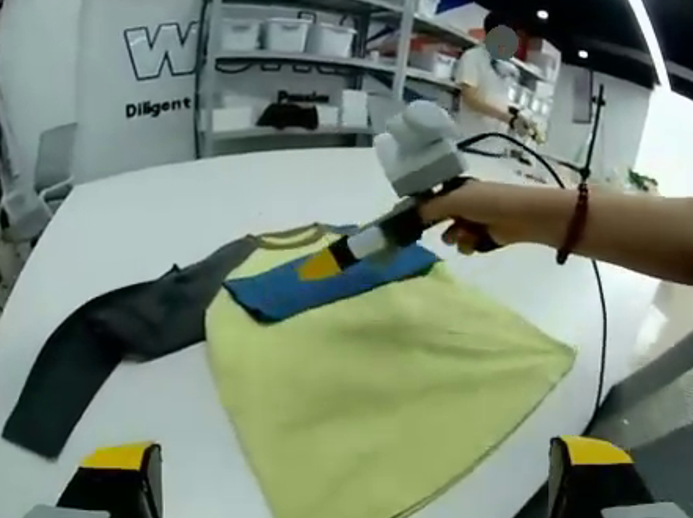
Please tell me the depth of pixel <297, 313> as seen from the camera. 353 millimetres
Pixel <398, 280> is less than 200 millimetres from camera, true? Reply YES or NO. NO
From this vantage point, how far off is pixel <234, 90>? 2384 millimetres
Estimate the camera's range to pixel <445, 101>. 3548 millimetres
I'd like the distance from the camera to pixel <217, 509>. 163 millimetres
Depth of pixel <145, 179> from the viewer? 815 millimetres
